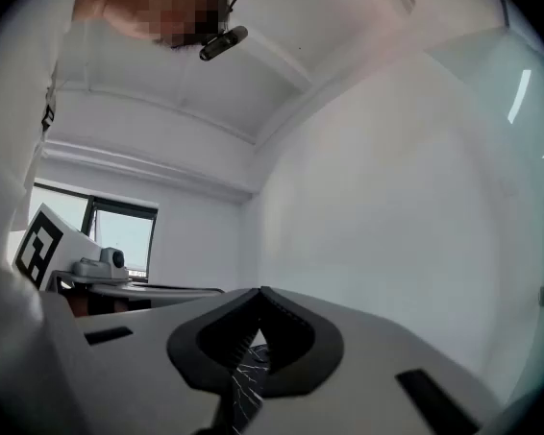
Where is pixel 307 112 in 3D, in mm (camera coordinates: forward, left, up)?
(1313, -373, 1090)

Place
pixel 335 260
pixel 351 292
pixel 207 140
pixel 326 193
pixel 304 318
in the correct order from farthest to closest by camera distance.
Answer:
pixel 207 140 > pixel 326 193 > pixel 335 260 > pixel 351 292 > pixel 304 318

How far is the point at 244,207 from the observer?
6.418 feet

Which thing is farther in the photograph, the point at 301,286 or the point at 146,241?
the point at 146,241

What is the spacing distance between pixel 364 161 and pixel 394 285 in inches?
28.21

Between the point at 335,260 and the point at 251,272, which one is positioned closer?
the point at 335,260

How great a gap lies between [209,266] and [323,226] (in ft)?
4.546

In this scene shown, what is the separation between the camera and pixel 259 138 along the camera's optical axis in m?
2.060

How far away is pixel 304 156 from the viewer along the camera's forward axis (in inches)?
48.29

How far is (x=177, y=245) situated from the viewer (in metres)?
1.428

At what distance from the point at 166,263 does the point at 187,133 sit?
1.624 meters

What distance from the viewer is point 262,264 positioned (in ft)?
4.671

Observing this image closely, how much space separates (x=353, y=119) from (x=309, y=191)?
63.8 cm

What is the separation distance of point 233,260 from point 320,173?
147.4cm

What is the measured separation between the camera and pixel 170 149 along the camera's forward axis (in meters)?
1.413

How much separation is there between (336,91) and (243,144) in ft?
5.002

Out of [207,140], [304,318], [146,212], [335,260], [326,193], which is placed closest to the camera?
[304,318]

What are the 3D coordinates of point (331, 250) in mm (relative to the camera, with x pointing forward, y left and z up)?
(893, -382, -209)

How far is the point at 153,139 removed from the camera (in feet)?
4.216

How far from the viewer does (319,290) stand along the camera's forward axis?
2.910 feet

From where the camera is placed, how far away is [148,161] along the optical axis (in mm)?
988

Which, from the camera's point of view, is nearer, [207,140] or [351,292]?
[351,292]

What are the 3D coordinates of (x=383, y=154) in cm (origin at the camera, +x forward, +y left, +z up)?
(69.5, -65.3, 36.8)
